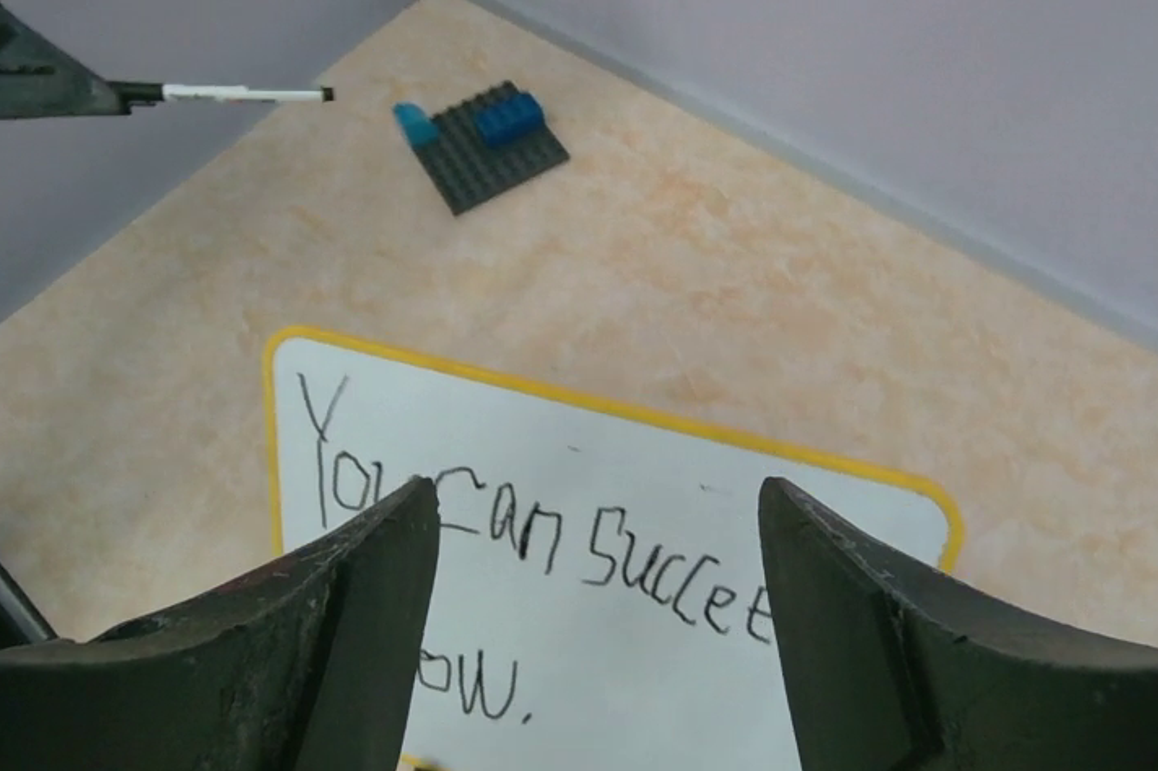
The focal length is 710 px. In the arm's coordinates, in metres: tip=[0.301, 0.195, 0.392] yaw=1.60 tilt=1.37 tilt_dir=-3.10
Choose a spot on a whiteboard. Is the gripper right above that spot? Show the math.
Whiteboard: at (602, 672)
Where the gripper would land: (637, 657)
Offset right in the picture ≈ -0.019 m
Offset up in the picture ≈ -0.005 m
Picture right, in the arm's axes = (cos(yaw), sin(yaw)) = (cos(1.60), sin(1.60)) = (-0.029, 1.000)
Picture up, in the arm's axes = (-sin(yaw), cos(yaw)) = (-1.000, -0.029)
Move = offset right × picture right + offset up × picture up = -0.019 × (-0.029, 1.000) + (-0.005) × (-1.000, -0.029) = (0.006, -0.019) m
New position = tip + move = (0.301, 0.195) + (0.006, -0.019) = (0.307, 0.176) m
Distance to move = √(0.006² + (-0.019)²) = 0.01992 m
Lined up (within 0.02 m)? 0.01992 < 0.02, so yes
